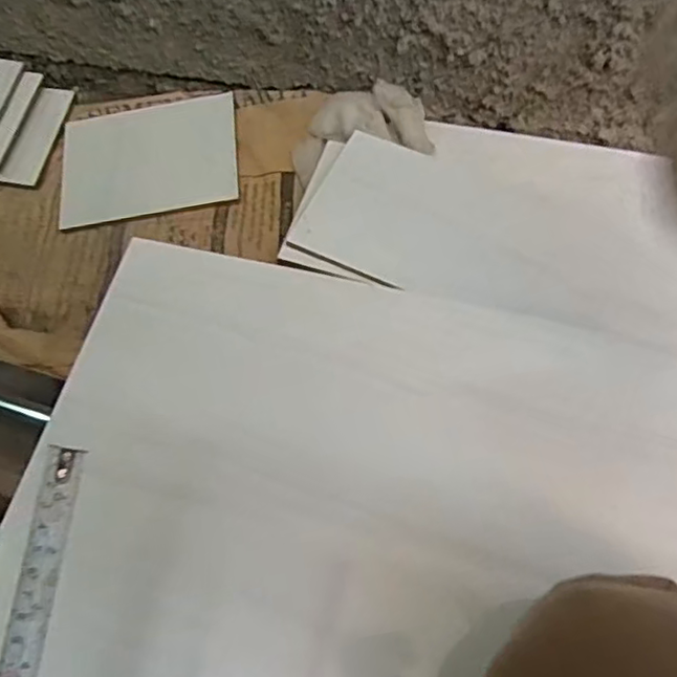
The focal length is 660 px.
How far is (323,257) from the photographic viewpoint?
0.65 metres

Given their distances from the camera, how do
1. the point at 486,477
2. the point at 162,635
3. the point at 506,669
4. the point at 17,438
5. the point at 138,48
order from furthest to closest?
the point at 138,48 > the point at 17,438 > the point at 486,477 > the point at 162,635 > the point at 506,669

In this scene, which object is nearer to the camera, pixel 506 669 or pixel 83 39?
pixel 506 669

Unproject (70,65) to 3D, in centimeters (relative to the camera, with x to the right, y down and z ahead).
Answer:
(-33.9, -34.5, 84.0)

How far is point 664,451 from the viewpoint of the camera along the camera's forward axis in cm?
55.0

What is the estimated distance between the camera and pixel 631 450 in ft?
1.80

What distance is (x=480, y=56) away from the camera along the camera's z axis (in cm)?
67.7

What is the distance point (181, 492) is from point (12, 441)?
0.822 ft

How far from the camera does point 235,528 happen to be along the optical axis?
0.49 metres

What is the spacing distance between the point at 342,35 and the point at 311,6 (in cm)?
4.3

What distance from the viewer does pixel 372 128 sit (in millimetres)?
730

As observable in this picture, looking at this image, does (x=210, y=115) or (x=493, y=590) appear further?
(x=210, y=115)

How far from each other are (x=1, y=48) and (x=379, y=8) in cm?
50.3

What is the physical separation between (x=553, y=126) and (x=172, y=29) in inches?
17.22

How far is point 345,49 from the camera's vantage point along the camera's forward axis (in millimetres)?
709

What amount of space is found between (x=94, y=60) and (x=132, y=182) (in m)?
0.17

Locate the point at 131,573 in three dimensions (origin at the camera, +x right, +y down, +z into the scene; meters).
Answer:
(-0.147, 0.167, 0.470)

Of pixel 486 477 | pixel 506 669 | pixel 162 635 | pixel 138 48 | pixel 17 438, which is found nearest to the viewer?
pixel 506 669

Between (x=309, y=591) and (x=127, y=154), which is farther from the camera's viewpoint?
(x=127, y=154)

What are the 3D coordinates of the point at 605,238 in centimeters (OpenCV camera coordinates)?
(25.4, -9.5, 63.3)

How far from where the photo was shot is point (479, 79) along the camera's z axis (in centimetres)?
70.5

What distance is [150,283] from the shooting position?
598mm

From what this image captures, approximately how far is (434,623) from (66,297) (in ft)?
1.68
